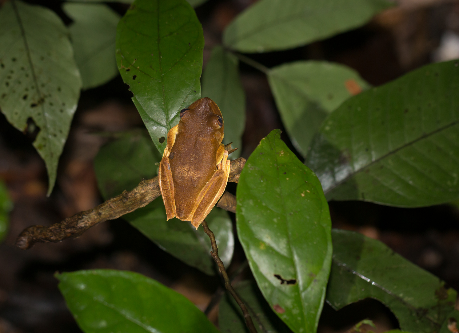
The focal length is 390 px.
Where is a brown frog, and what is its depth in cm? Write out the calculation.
Pixel: (194, 163)
Endpoints: (185, 220), (205, 97)
Size in pixels = √((205 − 185)² + (220 − 97)²) = 125 px
Real size ≈ 5.0 cm
Depth = focal length × real size / size in pixels = 390 × 5.0 / 125 = 15.6 cm
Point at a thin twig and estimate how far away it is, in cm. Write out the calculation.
Pixel: (113, 210)
Endpoints: (16, 240), (242, 170)
Size in pixels = √((242 − 16)² + (240 − 170)²) = 237 px
Real size ≈ 8.6 cm
Depth = focal length × real size / size in pixels = 390 × 8.6 / 237 = 14.2 cm
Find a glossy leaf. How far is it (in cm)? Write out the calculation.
Pixel: (153, 216)
Endpoints: (103, 146), (226, 265)
Size in pixels = √((226 − 103)² + (265 − 146)²) = 171 px
Real size ≈ 8.3 cm
Depth = focal length × real size / size in pixels = 390 × 8.3 / 171 = 18.9 cm
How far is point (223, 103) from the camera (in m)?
0.21
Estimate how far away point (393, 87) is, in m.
0.18
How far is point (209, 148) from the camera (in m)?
0.16
